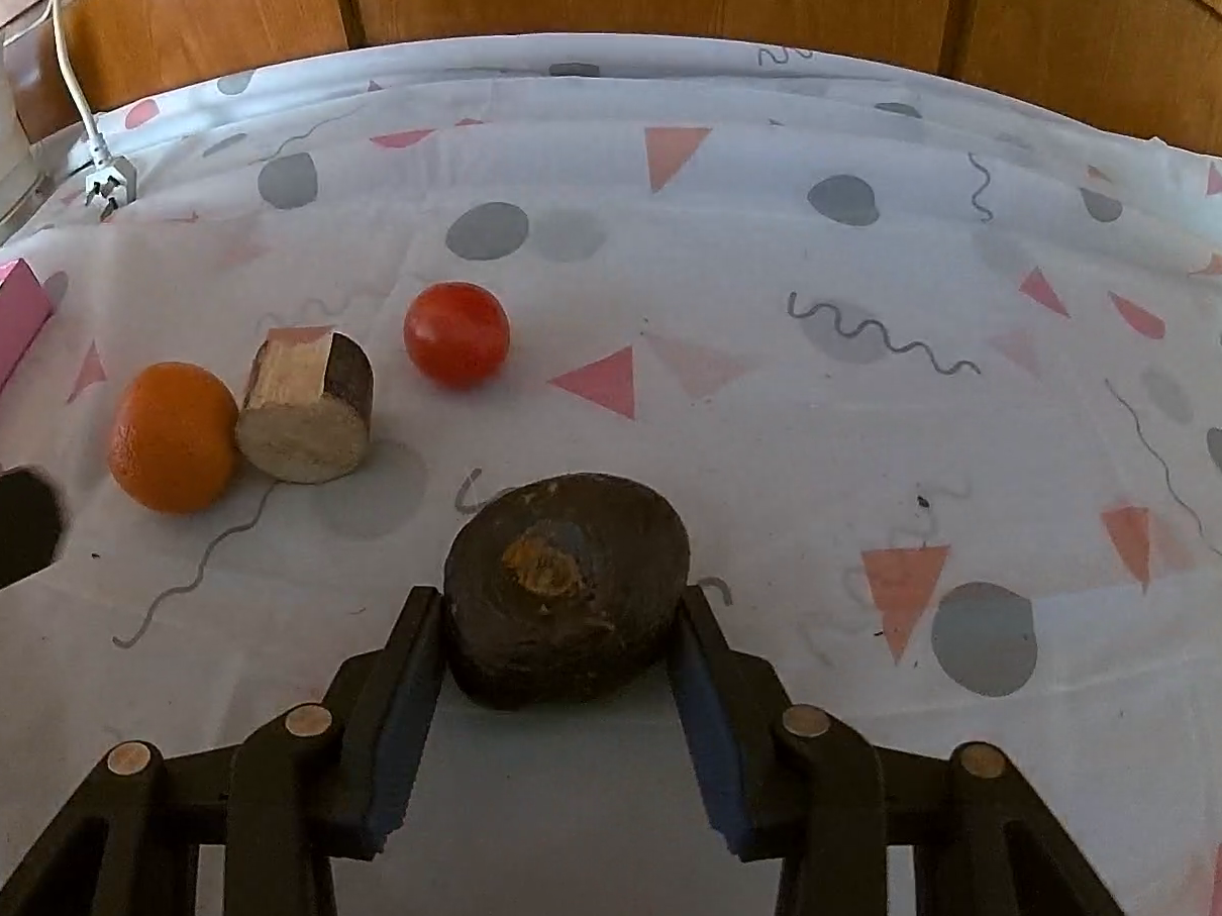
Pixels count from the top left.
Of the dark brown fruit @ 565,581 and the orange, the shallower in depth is the dark brown fruit.
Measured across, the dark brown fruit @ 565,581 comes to 4.3 centimeters.
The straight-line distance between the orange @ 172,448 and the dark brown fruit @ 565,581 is 10.0 centimeters.
